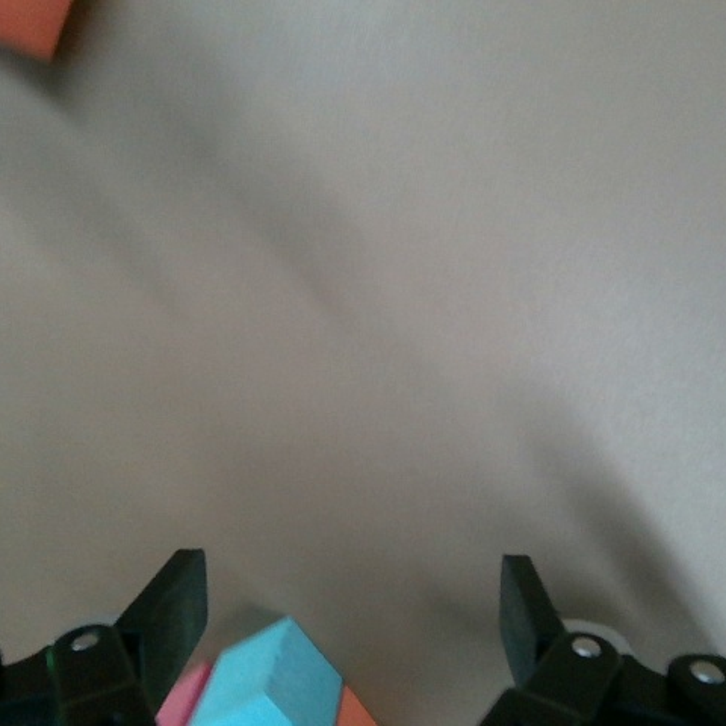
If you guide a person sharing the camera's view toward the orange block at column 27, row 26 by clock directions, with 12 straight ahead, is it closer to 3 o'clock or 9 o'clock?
9 o'clock
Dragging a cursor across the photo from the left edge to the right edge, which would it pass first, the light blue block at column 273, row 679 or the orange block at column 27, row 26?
the orange block
